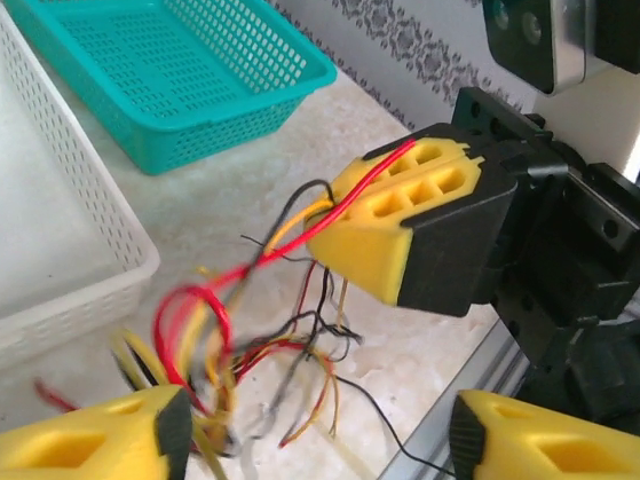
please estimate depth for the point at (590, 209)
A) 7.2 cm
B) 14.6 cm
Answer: B
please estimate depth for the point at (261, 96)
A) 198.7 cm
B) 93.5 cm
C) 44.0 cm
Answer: C
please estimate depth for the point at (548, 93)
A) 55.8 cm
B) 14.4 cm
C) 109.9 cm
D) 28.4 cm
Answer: B
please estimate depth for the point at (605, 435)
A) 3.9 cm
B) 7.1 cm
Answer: B
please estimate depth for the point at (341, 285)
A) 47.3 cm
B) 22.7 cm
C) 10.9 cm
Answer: A
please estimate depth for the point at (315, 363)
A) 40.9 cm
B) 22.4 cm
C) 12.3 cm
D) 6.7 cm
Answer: A
